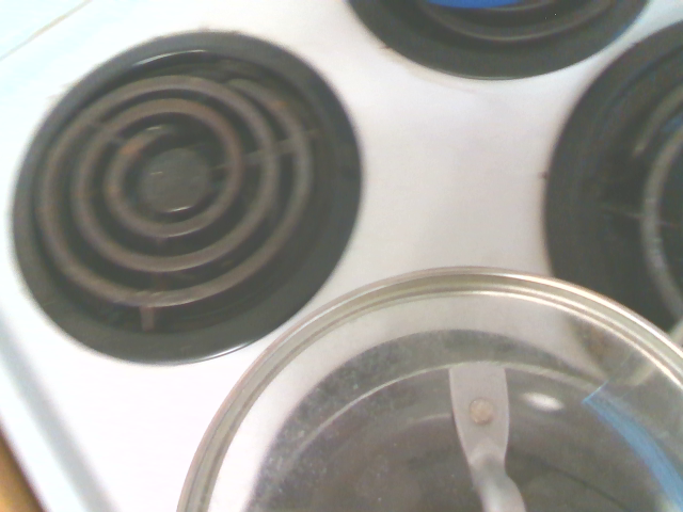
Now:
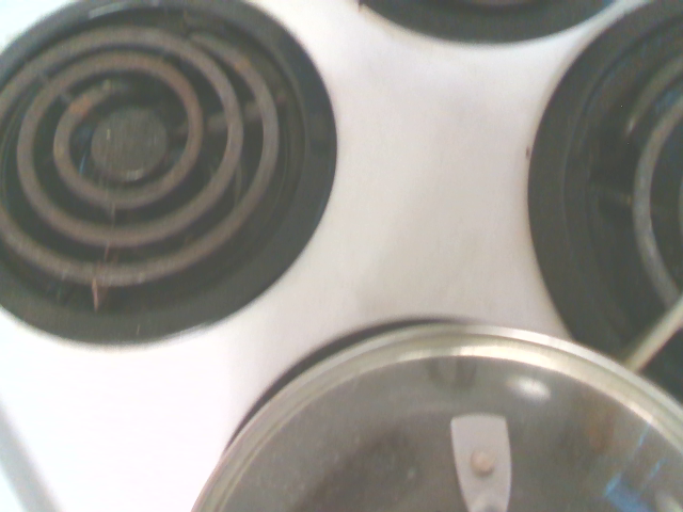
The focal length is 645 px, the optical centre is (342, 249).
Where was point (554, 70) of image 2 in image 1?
[566, 100]
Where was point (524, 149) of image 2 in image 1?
[540, 173]
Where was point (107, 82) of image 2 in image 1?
[154, 126]
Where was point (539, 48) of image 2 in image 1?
[552, 80]
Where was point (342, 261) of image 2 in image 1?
[371, 283]
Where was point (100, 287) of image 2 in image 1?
[149, 309]
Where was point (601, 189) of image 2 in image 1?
[615, 209]
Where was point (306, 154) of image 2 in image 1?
[336, 184]
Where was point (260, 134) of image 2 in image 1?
[293, 168]
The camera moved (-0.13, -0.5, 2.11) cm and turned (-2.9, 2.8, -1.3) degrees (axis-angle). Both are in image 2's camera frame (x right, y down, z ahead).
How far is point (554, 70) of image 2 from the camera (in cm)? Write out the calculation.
Same point in image 1: (566, 100)
Lens distortion: small
Without the rotation = (566, 100) rotated by (2.9, -2.8, 1.3) degrees = (538, 73)
Disparity in x = 538 − 554 = -16 px
Pixels from centre = 538 − 342 = 196 px
Depth = (focal length × move right − pixels from centre × move ahead) ÷ disparity = (645 × (-0.13) − 196 × 2.11) ÷ (-16) = (-83.85 − 413.56) ÷ (-16) = -497.41 ÷ (-16) = 31.1 cm
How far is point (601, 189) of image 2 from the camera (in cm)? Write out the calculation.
Same point in image 1: (615, 209)
Lens distortion: small
Without the rotation = (615, 209) rotated by (2.9, -2.8, 1.3) degrees = (581, 183)
Disparity in x = 581 − 601 = -20 px
Pixels from centre = 581 − 342 = 239 px
Depth = (focal length × move right − pixels from centre × move ahead) ÷ disparity = (645 × (-0.13) − 239 × 2.11) ÷ (-20) = (-83.85 − 504.29) ÷ (-20) = -588.14 ÷ (-20) = 29.4 cm
